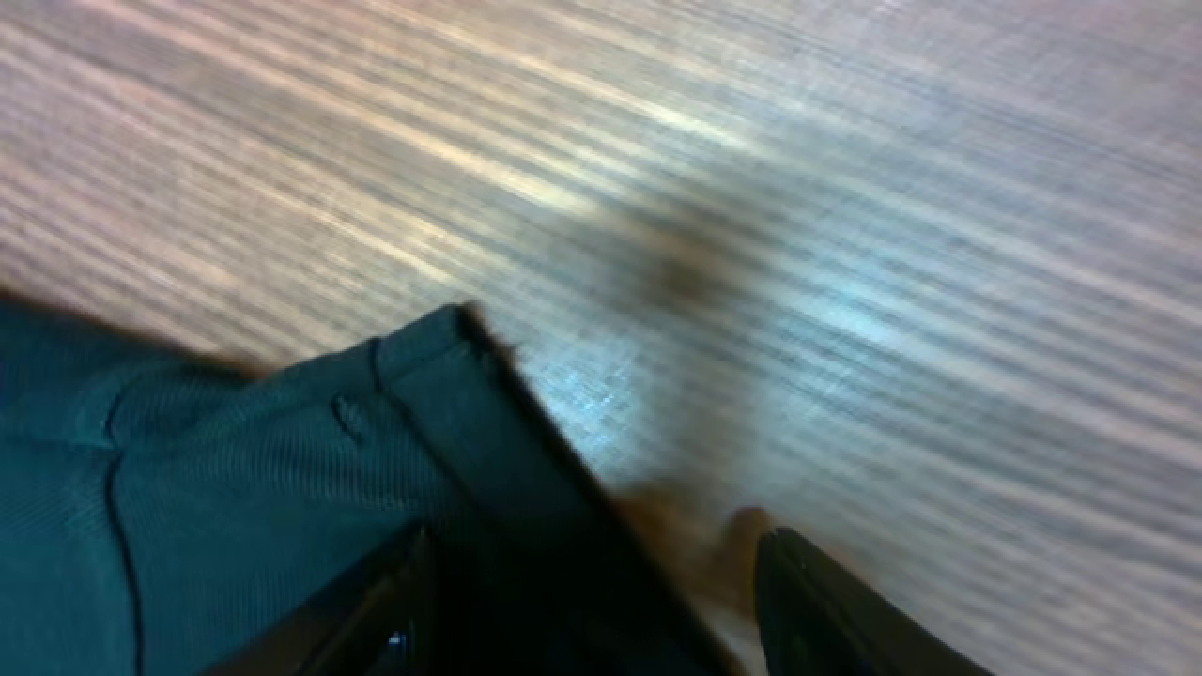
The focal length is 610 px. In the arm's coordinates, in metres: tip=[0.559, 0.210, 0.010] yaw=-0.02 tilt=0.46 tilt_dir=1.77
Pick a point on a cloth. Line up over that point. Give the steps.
Cloth: at (207, 485)
Spot straight below the gripper: (599, 542)
Error right in the image ≈ -0.069 m
Error up in the image ≈ 0.008 m
Image right, in the arm's axes = (cos(yaw), sin(yaw)) = (cos(-0.02), sin(-0.02)) = (1.000, -0.020)
Image up, in the arm's axes = (-sin(yaw), cos(yaw)) = (0.020, 1.000)
Move = error right × image right + error up × image up = -0.069 × (1.000, -0.020) + 0.008 × (0.020, 1.000) = (-0.069, 0.009) m
New position = tip + move = (0.559, 0.210) + (-0.069, 0.009) = (0.490, 0.219) m
Distance to move = √((-0.069)² + 0.009²) = 0.070 m
Lined up before the move (within 0.02 m)? 0.070 ≥ 0.02, so no
